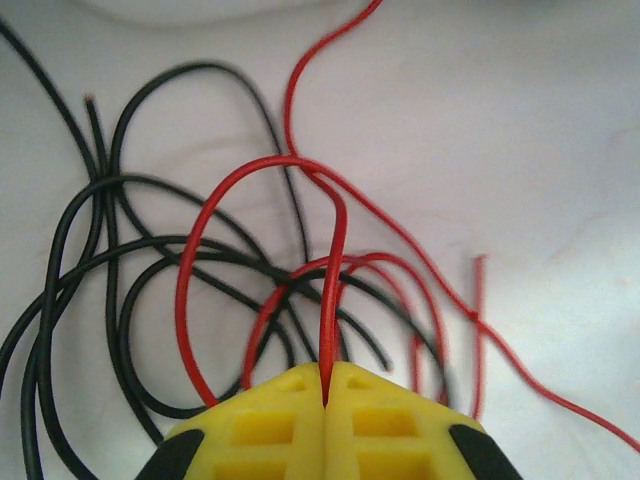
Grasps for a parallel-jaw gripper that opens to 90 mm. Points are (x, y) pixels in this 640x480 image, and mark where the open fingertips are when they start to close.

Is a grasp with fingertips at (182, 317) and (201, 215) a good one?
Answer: No

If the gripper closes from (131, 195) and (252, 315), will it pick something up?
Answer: Yes

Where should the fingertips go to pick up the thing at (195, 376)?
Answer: [[175, 194], [246, 247]]

